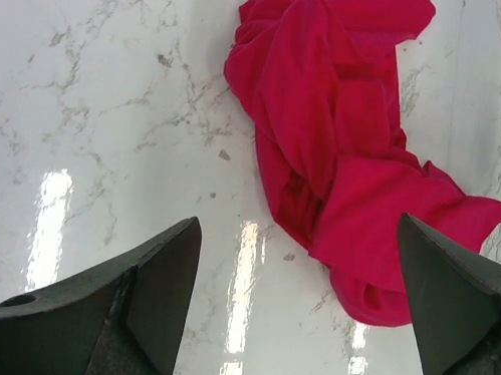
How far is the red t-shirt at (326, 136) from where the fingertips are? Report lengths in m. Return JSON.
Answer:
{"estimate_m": 0.157}
